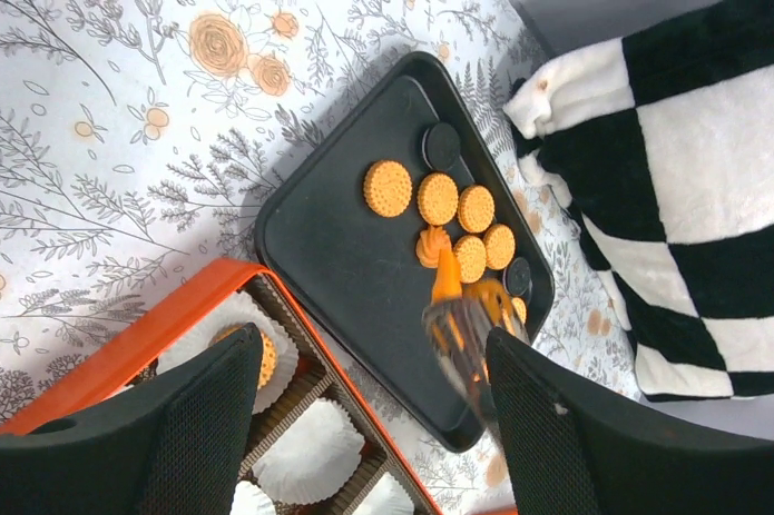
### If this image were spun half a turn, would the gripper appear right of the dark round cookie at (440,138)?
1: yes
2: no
1

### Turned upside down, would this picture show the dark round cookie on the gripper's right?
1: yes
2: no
2

